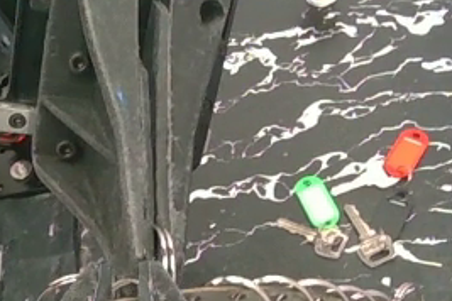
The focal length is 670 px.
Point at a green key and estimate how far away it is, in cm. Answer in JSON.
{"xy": [312, 193], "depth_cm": 51.2}
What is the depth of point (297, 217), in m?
0.507
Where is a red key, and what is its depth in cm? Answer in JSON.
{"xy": [410, 146], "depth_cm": 51.3}
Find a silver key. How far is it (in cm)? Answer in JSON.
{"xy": [376, 247], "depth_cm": 47.7}
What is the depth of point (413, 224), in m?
0.482
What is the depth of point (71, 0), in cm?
20.1
